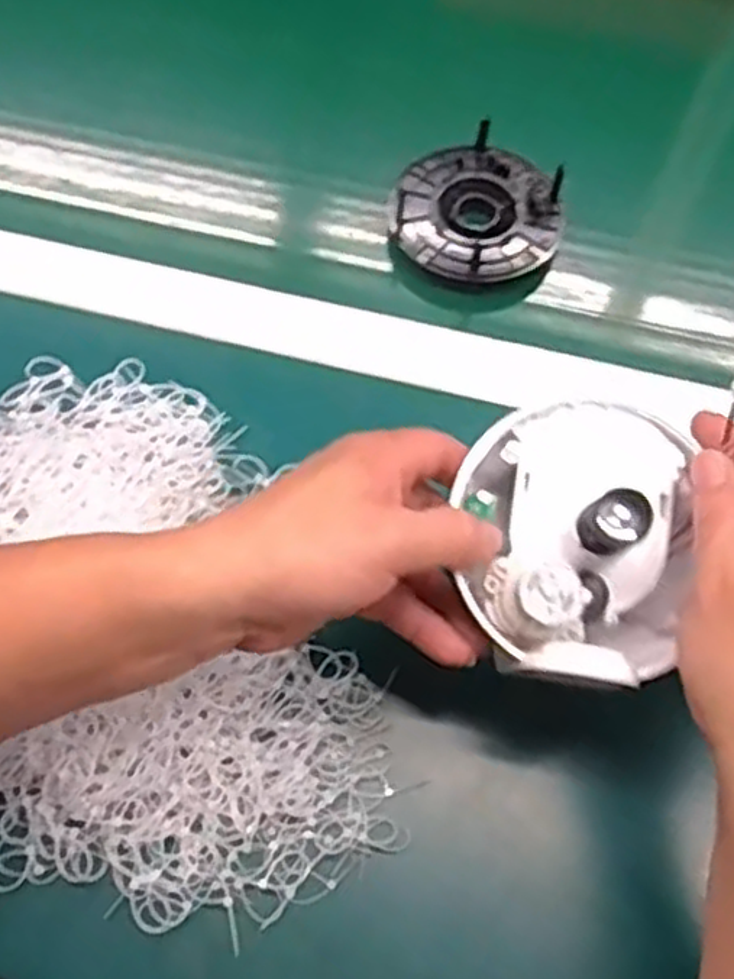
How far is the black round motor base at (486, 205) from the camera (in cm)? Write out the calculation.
Edge pixels: (392, 209), (562, 209)
True size ≈ 10.3 cm
Size in the image = 562 - 392 = 170 px
Focal length ≈ 940 px
Depth = focal length × true size / size in the image = 940 × 10.3 / 170 = 57.0 cm
